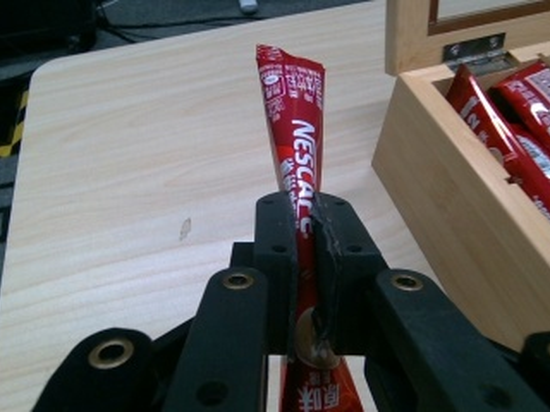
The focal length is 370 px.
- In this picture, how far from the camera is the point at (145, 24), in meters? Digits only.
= 1.568
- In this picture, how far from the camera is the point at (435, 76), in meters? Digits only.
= 0.196
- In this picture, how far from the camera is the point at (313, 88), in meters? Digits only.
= 0.131
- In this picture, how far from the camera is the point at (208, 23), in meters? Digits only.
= 1.556
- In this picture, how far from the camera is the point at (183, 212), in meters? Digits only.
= 0.240
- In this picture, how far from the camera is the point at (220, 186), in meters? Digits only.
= 0.251
